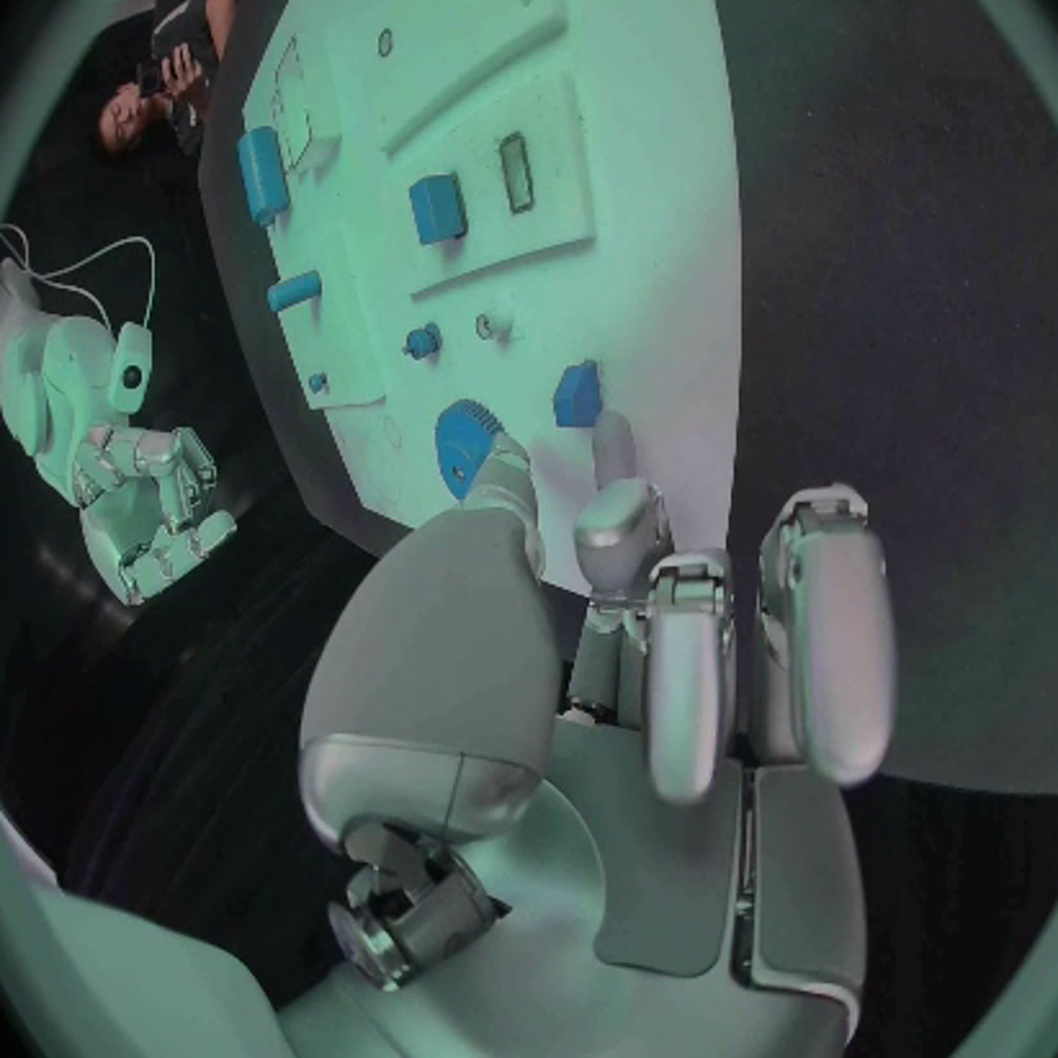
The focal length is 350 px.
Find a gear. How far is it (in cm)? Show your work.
Location: (467, 444)
Edge pixels: (443, 474), (481, 404)
Apparent size = sqrt((481 - 443)^2 + (474 - 404)^2) = 80 px
True size: about 4.2 cm
Depth = focal length * true size / apparent size = 350 * 4.2 / 80 = 18.4 cm
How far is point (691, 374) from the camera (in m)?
0.12
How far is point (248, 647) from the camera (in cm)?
63.0
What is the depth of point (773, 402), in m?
0.11
